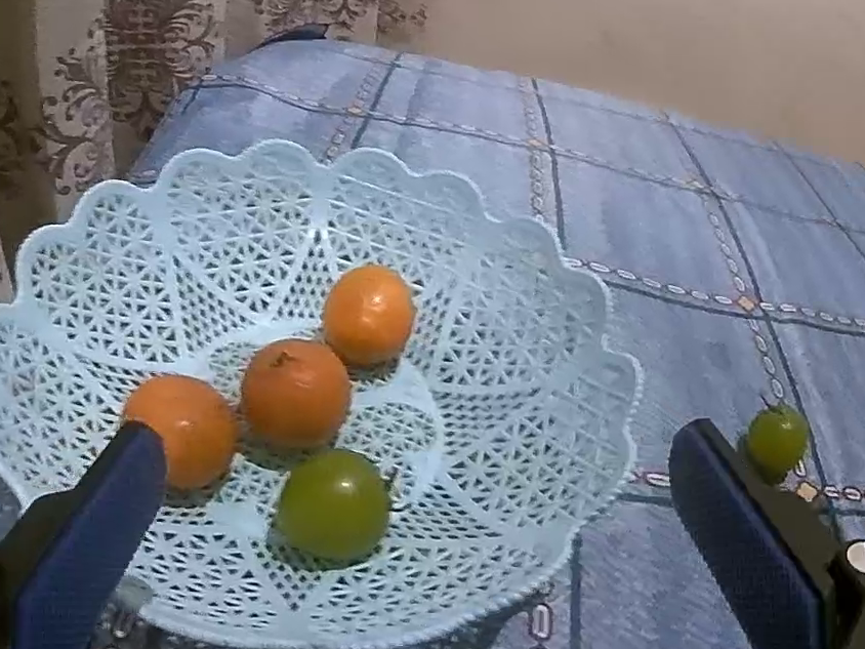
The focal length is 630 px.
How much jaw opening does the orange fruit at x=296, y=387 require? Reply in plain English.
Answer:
Around 3.7cm across.
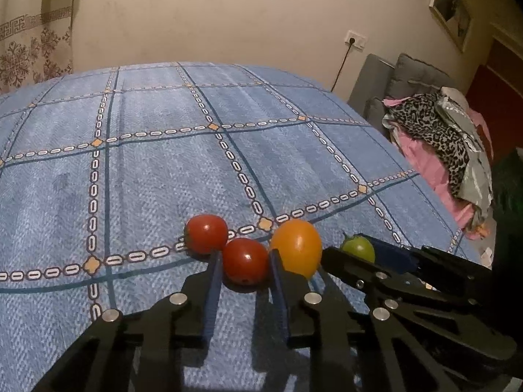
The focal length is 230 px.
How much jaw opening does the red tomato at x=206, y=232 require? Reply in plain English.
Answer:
Around 2.6cm across.
